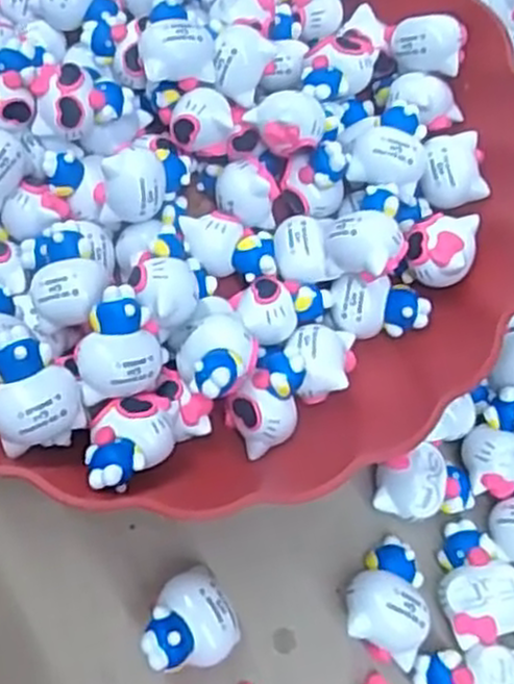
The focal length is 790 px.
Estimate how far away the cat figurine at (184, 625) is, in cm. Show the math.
Endpoints: (198, 565), (198, 668)
Physical span ≈ 3.1 cm
Apparent span = 668 - 565 = 103 px
Depth = focal length · physical span / apparent span = 790 · 3.1 / 103 = 23.8 cm
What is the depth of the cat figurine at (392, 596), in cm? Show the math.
Endpoints: (398, 538), (399, 666)
Physical span ≈ 4.0 cm
Apparent span = √((399 - 398)² + (666 - 538)²) = 128 px
Depth = focal length · physical span / apparent span = 790 · 4.0 / 128 = 24.7 cm
